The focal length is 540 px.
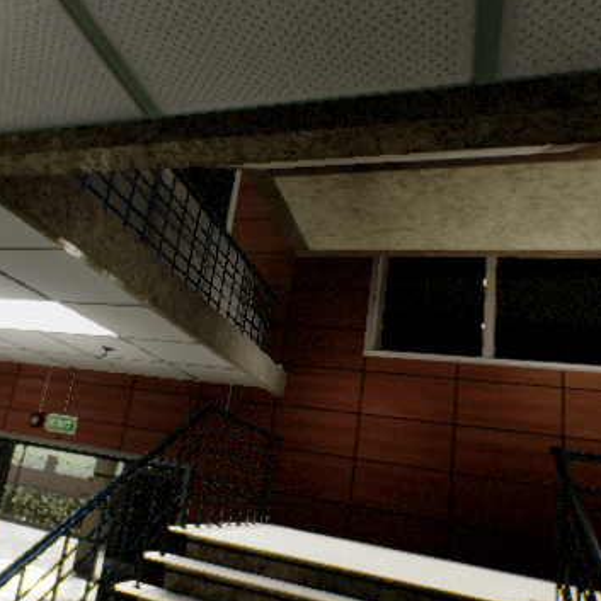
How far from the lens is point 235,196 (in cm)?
773

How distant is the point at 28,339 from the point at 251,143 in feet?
16.8

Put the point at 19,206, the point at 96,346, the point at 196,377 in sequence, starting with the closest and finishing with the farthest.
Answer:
the point at 19,206 < the point at 96,346 < the point at 196,377

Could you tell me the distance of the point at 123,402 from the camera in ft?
23.1

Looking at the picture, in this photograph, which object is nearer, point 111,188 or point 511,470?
point 111,188

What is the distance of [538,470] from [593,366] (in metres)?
1.17

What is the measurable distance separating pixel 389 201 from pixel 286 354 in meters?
2.25

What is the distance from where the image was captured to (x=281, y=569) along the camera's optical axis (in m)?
3.67

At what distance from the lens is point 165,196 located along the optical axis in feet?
14.3

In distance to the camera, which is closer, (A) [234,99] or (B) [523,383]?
(A) [234,99]

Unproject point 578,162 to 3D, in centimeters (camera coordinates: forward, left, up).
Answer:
(478, -220, 111)

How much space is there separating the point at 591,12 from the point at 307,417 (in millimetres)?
5517

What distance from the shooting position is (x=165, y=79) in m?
1.62

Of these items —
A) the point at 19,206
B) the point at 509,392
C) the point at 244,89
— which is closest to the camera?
the point at 244,89

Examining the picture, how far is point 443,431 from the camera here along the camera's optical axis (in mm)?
6050

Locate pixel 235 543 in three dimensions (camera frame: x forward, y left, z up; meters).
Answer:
(3.77, 0.47, -1.72)

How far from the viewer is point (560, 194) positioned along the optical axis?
5.25 m

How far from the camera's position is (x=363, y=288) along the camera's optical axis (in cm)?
683

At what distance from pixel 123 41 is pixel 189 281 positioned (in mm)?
3395

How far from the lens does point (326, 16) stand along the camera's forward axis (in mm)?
1367

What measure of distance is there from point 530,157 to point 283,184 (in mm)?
2173

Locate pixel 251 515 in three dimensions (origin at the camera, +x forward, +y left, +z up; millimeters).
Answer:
(6166, 593, -2472)

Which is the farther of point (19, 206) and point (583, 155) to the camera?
point (583, 155)
